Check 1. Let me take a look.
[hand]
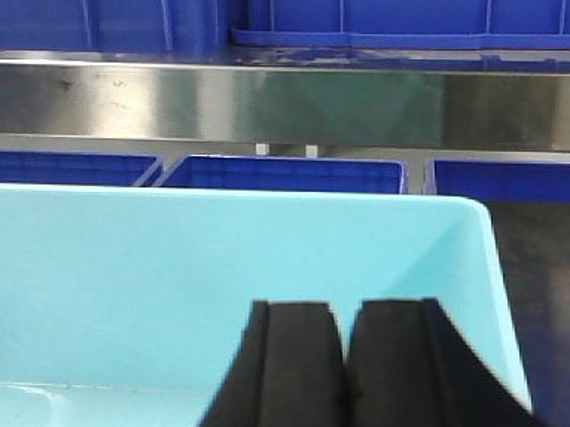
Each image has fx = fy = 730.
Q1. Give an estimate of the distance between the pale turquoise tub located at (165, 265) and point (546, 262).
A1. 25.4 cm

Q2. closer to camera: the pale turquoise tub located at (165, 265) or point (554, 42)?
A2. the pale turquoise tub located at (165, 265)

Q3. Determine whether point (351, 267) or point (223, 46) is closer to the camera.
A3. point (351, 267)

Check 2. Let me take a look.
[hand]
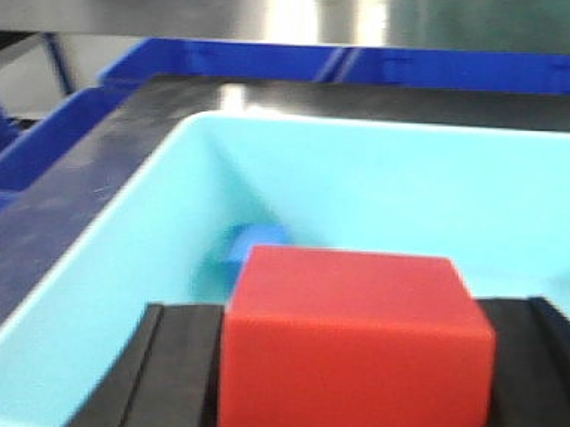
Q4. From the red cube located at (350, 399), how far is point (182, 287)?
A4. 38.4 cm

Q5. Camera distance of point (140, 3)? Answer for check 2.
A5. 71.6 cm

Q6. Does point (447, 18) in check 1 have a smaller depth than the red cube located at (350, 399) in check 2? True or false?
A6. false

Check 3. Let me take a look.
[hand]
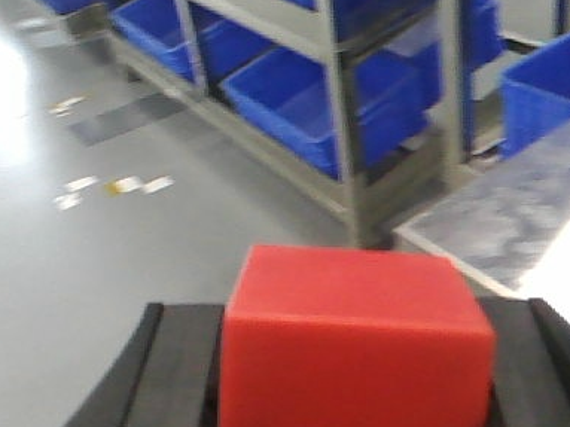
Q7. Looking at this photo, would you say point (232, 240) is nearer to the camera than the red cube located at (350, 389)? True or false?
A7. false

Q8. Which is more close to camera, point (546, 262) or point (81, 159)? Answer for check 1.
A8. point (546, 262)

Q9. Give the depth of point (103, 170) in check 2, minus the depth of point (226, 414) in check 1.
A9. 54.7 cm

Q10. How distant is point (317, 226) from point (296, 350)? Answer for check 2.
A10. 39.9 cm

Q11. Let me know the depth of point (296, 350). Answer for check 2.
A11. 9.2 cm

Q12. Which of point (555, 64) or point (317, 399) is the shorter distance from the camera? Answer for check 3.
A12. point (317, 399)

